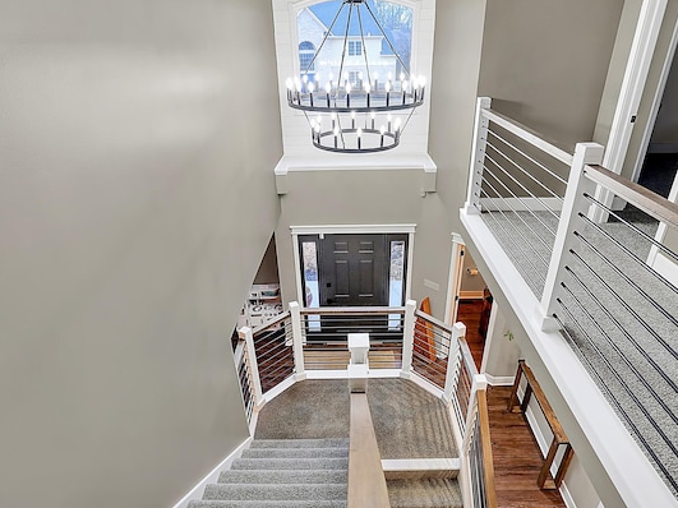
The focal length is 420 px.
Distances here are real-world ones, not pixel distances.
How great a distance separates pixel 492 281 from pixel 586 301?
0.70 metres

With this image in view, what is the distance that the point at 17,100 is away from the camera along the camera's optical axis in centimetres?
134

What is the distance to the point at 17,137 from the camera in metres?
1.35

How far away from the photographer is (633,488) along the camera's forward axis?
1.56 meters

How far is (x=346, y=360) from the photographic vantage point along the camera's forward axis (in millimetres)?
6002

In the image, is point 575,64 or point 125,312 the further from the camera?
point 575,64

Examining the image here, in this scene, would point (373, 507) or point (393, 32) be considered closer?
point (373, 507)

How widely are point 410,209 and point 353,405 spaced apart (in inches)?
153

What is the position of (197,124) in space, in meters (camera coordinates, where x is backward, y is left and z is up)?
(-2.92, 0.97, 0.89)

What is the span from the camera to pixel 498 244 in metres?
3.30

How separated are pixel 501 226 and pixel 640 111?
4.82ft

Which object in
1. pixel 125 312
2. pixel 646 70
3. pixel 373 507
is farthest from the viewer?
pixel 646 70

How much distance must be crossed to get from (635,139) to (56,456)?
4397 mm

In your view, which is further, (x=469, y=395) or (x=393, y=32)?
(x=393, y=32)

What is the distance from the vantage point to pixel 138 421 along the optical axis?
218 centimetres

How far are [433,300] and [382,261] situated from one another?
3.36ft

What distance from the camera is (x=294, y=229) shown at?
6252 mm

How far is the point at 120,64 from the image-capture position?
6.40 ft

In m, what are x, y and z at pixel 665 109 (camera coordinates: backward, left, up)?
(-4.71, -3.79, 1.68)

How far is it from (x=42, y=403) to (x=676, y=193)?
3.46m

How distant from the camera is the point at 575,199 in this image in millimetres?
2015

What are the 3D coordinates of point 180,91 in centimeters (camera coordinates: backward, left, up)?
(-263, 97, 101)

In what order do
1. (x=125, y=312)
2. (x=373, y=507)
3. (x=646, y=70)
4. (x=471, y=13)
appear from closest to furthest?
(x=373, y=507)
(x=125, y=312)
(x=646, y=70)
(x=471, y=13)
